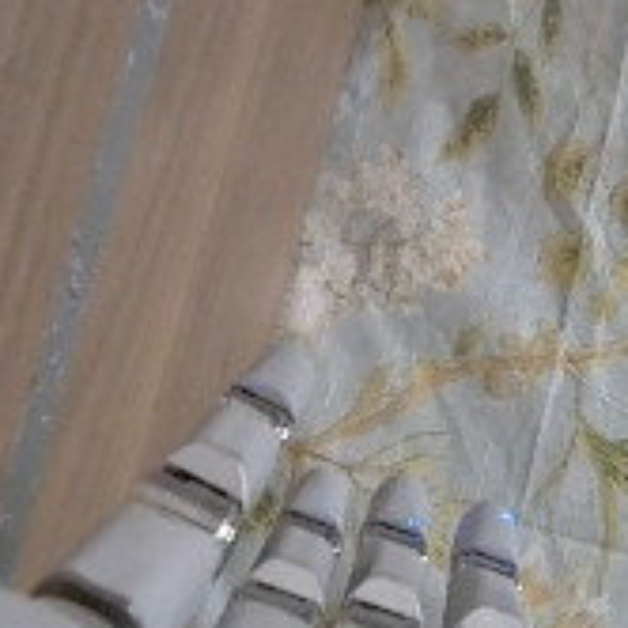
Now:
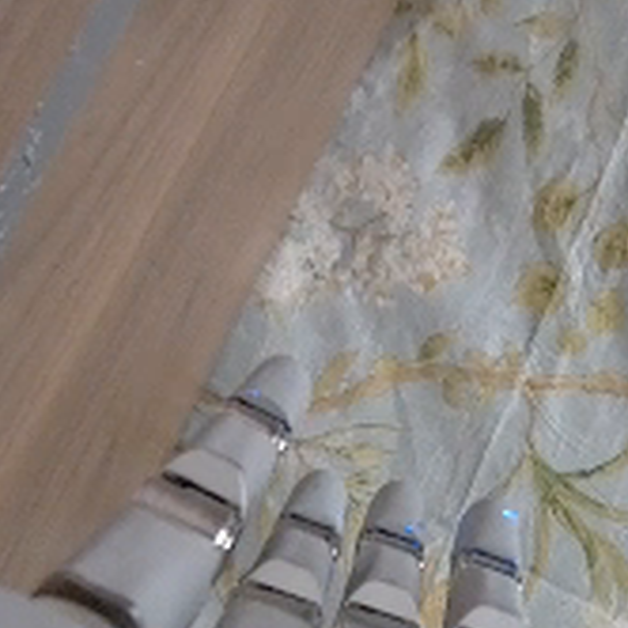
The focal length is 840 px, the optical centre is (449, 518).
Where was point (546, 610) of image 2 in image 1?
[626, 580]
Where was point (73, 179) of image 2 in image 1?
[113, 290]
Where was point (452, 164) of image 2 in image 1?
[451, 151]
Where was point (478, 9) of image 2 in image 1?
out of view
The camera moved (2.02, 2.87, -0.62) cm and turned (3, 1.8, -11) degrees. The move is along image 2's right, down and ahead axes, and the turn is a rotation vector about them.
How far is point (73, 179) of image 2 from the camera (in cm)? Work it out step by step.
In image 1: (113, 290)
Lens distortion: small, but non-square pixels can throw off triangulation
Depth by eye ≈ 27.0 cm
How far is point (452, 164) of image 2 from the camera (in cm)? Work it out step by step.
In image 1: (451, 151)
Lens distortion: small, but non-square pixels can throw off triangulation
Depth by eye ≈ 52.1 cm
